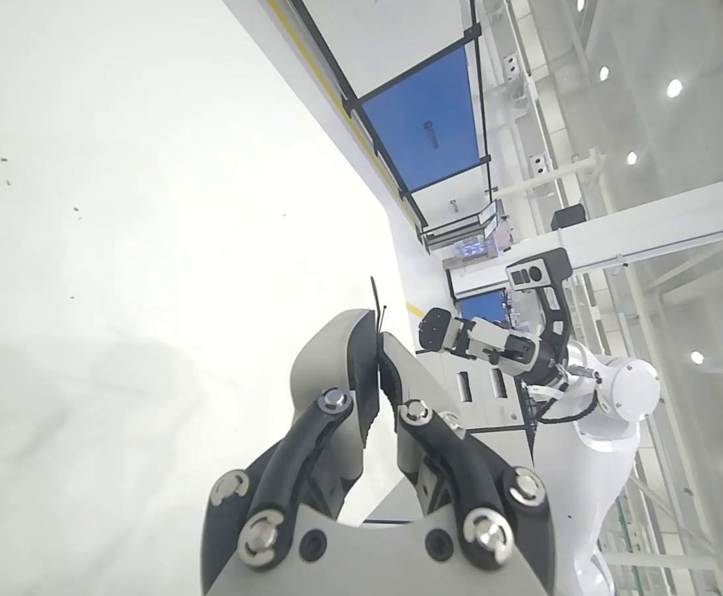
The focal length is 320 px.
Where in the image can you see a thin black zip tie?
(378, 306)

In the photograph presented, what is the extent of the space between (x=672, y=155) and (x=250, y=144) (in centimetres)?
515.9

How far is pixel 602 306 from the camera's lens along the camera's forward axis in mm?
4638

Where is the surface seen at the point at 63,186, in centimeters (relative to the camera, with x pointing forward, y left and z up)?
(17.4, 15.9, 5.9)

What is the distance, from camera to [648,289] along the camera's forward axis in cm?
421.5

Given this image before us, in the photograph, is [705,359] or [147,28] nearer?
[147,28]

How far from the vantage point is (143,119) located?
231 millimetres

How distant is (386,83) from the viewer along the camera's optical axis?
2341mm

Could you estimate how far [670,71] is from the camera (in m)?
3.344

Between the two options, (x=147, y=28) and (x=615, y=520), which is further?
(x=615, y=520)

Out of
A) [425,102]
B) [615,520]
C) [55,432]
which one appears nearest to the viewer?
[55,432]

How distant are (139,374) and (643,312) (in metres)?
5.793

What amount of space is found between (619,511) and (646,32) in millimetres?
6547

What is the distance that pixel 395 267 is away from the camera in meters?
0.723

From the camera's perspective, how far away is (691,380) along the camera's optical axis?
3.580 metres

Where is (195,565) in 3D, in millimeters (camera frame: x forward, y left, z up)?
(165, 100, -160)

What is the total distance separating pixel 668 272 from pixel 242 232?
18.378ft

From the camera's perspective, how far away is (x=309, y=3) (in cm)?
187.9
